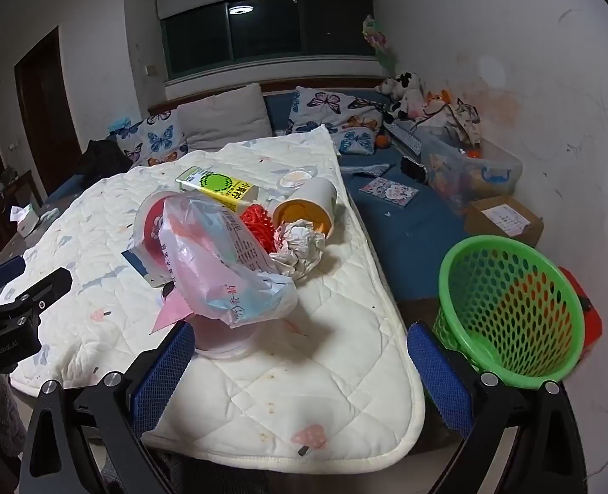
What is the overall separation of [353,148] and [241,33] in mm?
1740

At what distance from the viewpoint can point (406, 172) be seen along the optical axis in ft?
3.821

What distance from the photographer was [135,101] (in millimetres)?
1527

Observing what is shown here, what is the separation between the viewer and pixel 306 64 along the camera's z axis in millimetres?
1954

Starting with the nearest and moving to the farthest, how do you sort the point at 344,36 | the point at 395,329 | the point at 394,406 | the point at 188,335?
the point at 188,335 → the point at 394,406 → the point at 395,329 → the point at 344,36

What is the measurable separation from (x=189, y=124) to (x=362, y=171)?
1.186 m

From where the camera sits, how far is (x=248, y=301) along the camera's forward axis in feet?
0.548

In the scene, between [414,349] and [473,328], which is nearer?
[414,349]

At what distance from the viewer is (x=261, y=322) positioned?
0.793 feet

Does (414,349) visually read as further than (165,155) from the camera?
No

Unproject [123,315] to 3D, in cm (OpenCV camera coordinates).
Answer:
(-21.5, 8.1, 25.1)

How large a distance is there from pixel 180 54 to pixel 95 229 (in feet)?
8.183

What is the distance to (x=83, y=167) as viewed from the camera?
1417 millimetres

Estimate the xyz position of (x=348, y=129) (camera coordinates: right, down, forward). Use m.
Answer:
(0.270, -0.720, 1.476)

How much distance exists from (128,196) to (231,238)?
518mm

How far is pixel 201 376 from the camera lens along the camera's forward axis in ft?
0.646

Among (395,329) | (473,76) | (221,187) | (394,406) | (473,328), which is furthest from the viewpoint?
(473,76)

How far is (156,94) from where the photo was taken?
182.2cm

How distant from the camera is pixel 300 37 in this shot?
1888 mm

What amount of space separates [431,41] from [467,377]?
5.825ft

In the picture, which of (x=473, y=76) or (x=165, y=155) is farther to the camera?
(x=165, y=155)

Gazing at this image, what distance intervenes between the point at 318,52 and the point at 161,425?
106.86 inches

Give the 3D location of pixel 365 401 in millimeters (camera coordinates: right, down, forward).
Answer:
(48, 121, 177)
